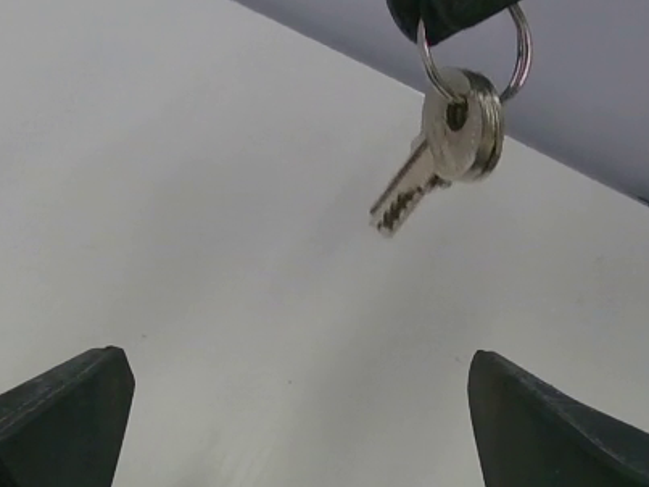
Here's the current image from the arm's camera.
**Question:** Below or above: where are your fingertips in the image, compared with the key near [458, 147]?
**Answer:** Below.

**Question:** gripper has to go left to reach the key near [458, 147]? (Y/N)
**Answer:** N.

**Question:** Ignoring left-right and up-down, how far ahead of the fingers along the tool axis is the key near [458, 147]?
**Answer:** 0.9 centimetres.

